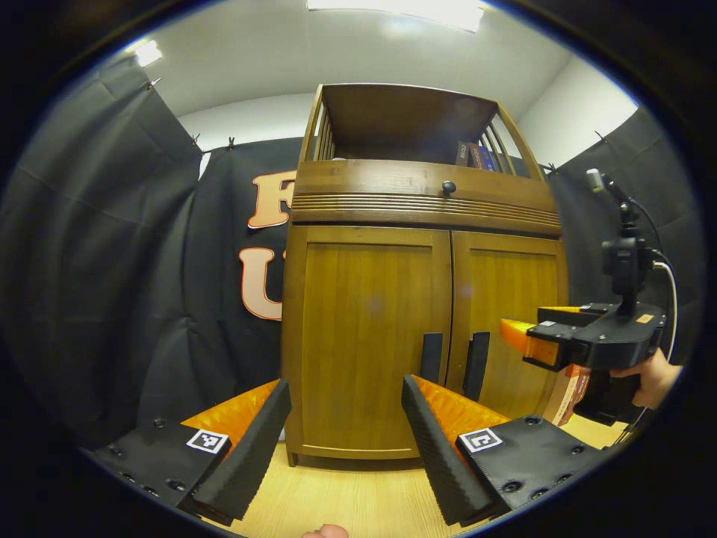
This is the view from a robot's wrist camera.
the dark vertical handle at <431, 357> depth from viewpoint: 340 mm
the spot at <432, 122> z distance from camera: 698 mm
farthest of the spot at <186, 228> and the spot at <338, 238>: the spot at <186, 228>
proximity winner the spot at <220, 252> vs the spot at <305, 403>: the spot at <305, 403>
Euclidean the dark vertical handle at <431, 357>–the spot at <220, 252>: 975 mm
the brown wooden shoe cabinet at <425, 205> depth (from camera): 408 mm
